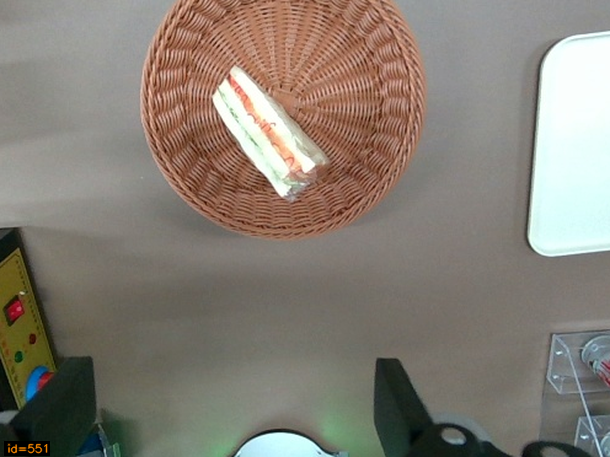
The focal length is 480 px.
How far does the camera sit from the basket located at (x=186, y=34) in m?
About 0.472 m
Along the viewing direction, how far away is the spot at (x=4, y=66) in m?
About 0.506 m
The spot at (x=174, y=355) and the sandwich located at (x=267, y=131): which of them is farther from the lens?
The spot at (x=174, y=355)
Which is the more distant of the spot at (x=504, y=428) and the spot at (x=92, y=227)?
The spot at (x=504, y=428)
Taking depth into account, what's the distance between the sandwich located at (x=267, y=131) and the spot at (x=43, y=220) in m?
About 0.329 m
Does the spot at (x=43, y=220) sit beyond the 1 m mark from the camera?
Nope
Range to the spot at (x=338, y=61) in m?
About 0.509 m
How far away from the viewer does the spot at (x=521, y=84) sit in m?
About 0.547 m
